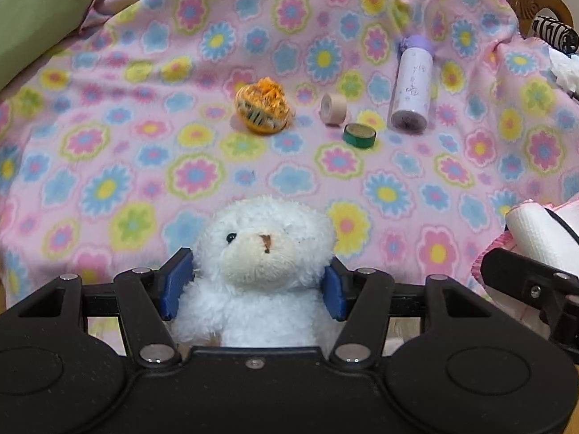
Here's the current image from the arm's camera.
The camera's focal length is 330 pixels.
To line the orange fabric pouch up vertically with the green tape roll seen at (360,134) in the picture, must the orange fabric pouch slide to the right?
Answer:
yes
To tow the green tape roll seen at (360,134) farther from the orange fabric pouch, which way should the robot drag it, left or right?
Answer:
right
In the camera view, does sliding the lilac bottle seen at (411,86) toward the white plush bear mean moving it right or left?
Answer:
left
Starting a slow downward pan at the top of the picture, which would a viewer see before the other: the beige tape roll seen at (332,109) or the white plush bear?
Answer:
the beige tape roll
